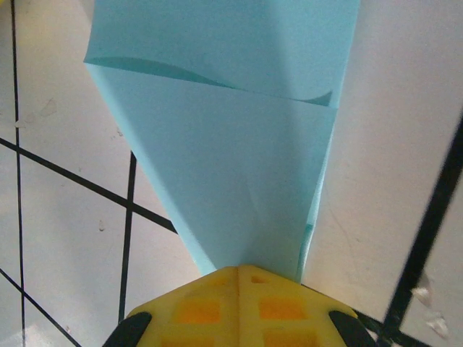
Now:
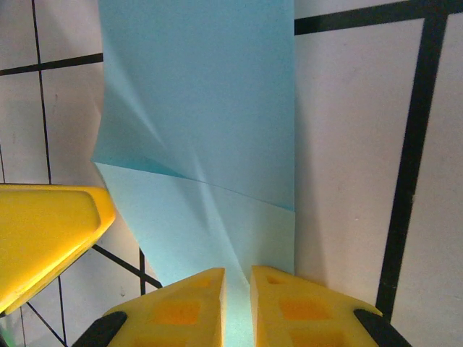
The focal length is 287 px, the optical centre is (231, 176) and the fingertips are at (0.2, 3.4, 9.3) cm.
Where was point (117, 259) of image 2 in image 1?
[94, 187]
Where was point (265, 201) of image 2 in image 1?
[302, 100]
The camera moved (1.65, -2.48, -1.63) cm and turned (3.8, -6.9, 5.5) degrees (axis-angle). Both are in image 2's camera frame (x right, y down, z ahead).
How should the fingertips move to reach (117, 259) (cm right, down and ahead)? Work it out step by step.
In image 1: (94, 187)
Lens distortion: small
Corrected for the turn = (94, 187) rotated by (-3.8, 6.9, -5.5) degrees = (136, 216)
Disparity in y = 216 − 259 = -43 px
Pixels from centre = 216 − 176 = 40 px
Depth = (focal length × move down − pixels from centre × move ahead) ÷ disparity = (287 × (-2.48) − 40 × (-1.63)) ÷ (-43) = (-711.76 − (-65.2)) ÷ (-43) = -646.56 ÷ (-43) = 15.0 cm
Right of the camera = (x − centre x) × depth ÷ focal length = (117 − 231) × 15.0 ÷ 287 = -6.0 cm
Down from the camera = (y − centre y) × depth ÷ focal length = (259 − 176) × 15.0 ÷ 287 = 4.3 cm
From the fingertips = (right, down, depth) − fingertips = (-6.0, 4.3, 15.0) − (0.2, 3.4, 9.3) = (-6.2, 0.9, 5.7) cm
If I closed now, would that point be between the fingertips? no
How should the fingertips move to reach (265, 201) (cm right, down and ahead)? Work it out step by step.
In image 1: (302, 100)
Lens distortion: small
Corrected for the turn = (302, 100) rotated by (-3.8, 6.9, -5.5) degrees = (331, 109)
Disparity in y = 109 − 201 = -92 px
Pixels from centre = 109 − 176 = -67 px
Depth = (focal length × move down − pixels from centre × move ahead) ÷ disparity = (287 × (-2.48) − (-67) × (-1.63)) ÷ (-92) = (-711.76 − 109.21) ÷ (-92) = -820.97 ÷ (-92) = 8.9 cm
Right of the camera = (x − centre x) × depth ÷ focal length = (265 − 231) × 8.9 ÷ 287 = 1.1 cm
Down from the camera = (y − centre y) × depth ÷ focal length = (201 − 176) × 8.9 ÷ 287 = 0.8 cm
From the fingertips = (right, down, depth) − fingertips = (1.1, 0.8, 8.9) − (0.2, 3.4, 9.3) = (0.9, -2.6, -0.4) cm
If I closed now, would that point be between the fingertips? no
